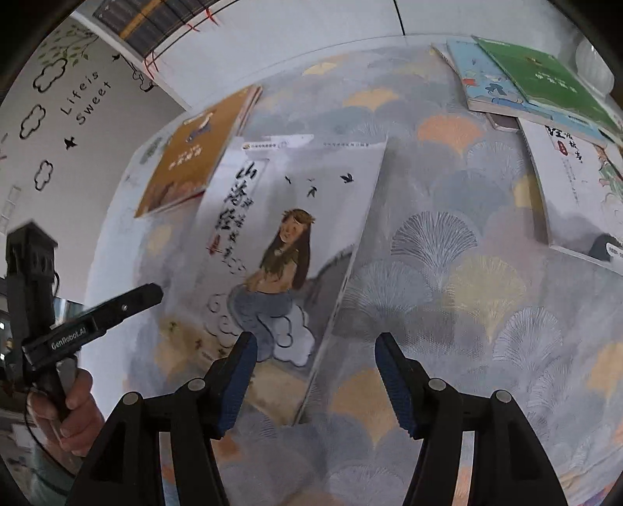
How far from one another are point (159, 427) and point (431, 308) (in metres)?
0.17

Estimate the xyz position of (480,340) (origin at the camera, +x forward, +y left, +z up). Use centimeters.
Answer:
(13.5, -11.7, -4.7)

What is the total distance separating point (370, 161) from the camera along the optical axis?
199 millimetres

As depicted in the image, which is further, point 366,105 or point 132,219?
point 132,219

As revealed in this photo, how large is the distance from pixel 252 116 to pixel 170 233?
218 millimetres

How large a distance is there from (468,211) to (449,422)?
16.2 cm

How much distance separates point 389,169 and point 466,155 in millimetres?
75

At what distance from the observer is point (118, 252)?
37.2 centimetres

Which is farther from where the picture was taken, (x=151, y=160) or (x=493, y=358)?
(x=151, y=160)

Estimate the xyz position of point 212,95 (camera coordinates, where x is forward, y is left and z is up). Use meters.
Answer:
(0.421, 0.242, 0.423)

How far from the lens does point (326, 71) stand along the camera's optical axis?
285 millimetres

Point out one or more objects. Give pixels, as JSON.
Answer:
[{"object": "blue book", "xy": [483, 90]}]

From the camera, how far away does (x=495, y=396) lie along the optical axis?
0.06 metres

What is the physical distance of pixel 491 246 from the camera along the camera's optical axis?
5.86 inches

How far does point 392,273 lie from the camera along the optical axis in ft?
0.57

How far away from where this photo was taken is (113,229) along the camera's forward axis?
0.42 m

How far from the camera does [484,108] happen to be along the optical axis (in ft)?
0.51

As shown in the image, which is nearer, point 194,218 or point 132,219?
point 194,218
